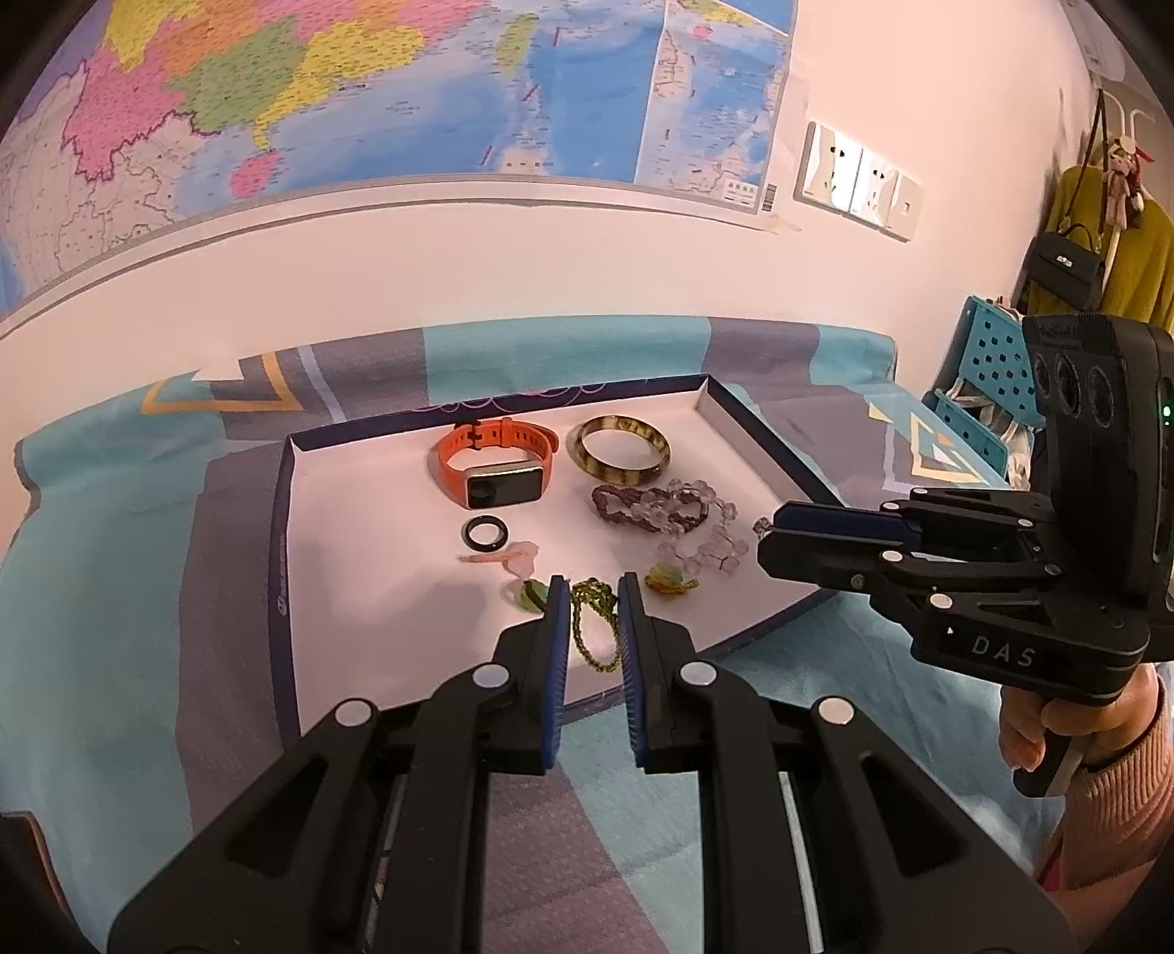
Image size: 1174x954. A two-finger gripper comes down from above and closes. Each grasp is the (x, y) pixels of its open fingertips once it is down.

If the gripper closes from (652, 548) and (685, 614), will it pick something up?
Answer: Yes

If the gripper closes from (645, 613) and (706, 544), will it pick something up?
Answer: No

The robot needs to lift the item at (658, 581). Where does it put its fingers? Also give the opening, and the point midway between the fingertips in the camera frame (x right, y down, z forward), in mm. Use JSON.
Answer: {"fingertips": [[630, 555], [718, 601]], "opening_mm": 51, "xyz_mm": [42, 53, 221]}

